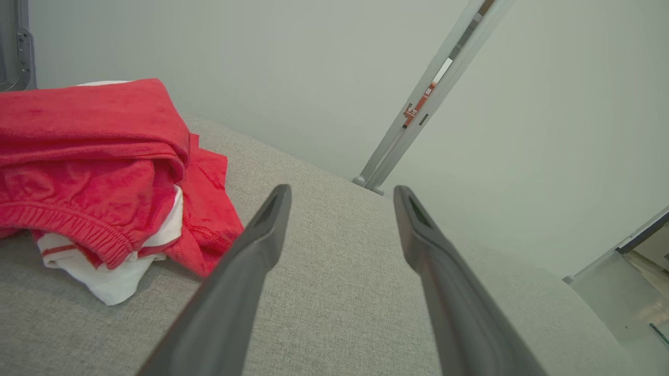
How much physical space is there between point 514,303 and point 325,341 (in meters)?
0.346

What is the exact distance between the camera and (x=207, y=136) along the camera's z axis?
1.241ft

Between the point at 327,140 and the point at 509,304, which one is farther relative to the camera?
the point at 327,140

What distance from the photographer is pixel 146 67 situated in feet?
2.109

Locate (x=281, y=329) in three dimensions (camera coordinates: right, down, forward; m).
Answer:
(-0.043, 0.124, 0.206)

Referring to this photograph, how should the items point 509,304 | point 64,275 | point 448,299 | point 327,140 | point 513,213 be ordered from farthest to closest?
point 513,213 → point 327,140 → point 509,304 → point 64,275 → point 448,299

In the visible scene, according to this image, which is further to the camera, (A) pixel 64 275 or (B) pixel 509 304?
(B) pixel 509 304

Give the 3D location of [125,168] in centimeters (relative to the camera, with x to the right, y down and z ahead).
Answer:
(-14.0, -0.7, 16.7)

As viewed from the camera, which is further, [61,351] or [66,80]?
[66,80]

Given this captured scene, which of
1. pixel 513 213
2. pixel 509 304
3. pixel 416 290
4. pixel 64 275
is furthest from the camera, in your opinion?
pixel 513 213

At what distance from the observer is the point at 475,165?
0.744 metres

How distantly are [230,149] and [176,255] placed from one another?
0.214 meters

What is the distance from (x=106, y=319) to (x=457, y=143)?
768 mm

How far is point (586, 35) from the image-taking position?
0.572 meters

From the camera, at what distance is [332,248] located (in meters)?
0.300

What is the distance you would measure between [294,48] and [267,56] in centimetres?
7.0

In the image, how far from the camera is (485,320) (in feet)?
0.179

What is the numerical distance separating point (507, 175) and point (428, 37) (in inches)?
18.49

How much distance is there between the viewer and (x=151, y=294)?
0.603 feet

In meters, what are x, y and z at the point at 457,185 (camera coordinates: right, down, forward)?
(0.379, 0.019, 0.780)

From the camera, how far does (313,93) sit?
0.666m

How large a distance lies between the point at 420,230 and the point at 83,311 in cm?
22.0

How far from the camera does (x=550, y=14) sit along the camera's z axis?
556mm
